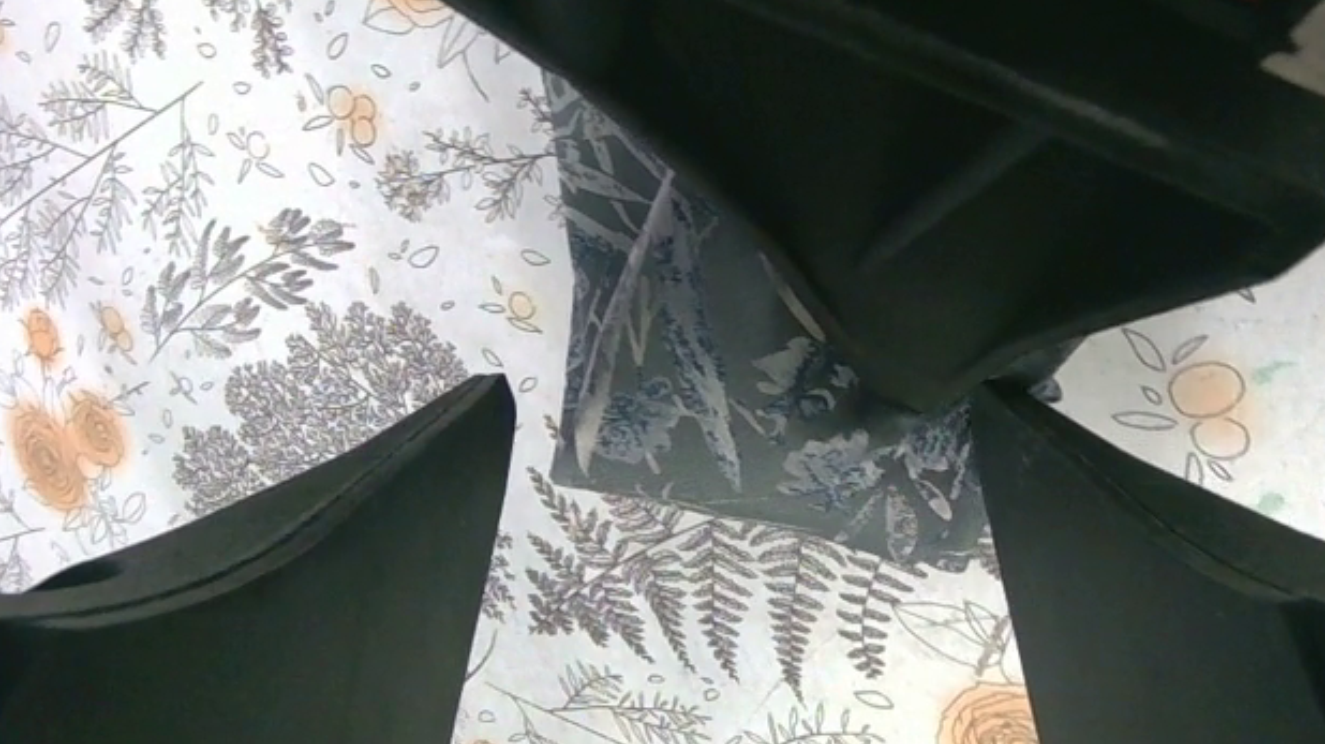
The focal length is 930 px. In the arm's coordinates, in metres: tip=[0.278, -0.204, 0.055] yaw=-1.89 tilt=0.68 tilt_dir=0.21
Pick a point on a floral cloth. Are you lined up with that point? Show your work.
Floral cloth: pixel (211, 234)
Spot straight below the gripper: (747, 398)
Offset right in the picture ≈ -0.200 m
Offset up in the picture ≈ -0.006 m, after correcting for the viewing angle (in raw pixels, the point is above the landing spot)
Picture right, in the arm's axes = (cos(yaw), sin(yaw)) = (cos(-1.89), sin(-1.89)) = (-0.314, -0.949)
Picture up, in the arm's axes = (-sin(yaw), cos(yaw)) = (0.949, -0.314)
Move = offset right × picture right + offset up × picture up = -0.200 × (-0.314, -0.949) + (-0.006) × (0.949, -0.314) = (0.057, 0.192) m
Target = tip + move = (0.278, -0.204) + (0.057, 0.192) = (0.335, -0.012) m
Distance to move = √(0.057² + 0.192²) = 0.200 m
Lined up (within 0.02 m)? 0.200 ≥ 0.02, so no
